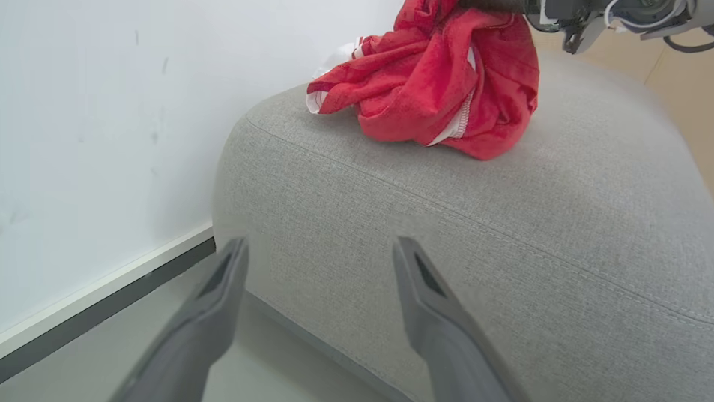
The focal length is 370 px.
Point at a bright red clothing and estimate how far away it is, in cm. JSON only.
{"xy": [446, 85], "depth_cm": 30.2}
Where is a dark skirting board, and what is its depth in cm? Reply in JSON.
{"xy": [25, 355], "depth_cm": 44.9}
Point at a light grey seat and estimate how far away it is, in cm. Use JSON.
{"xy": [512, 214], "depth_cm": 30.3}
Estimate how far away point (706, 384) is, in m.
0.250
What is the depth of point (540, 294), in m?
0.285
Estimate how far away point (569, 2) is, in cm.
26.4
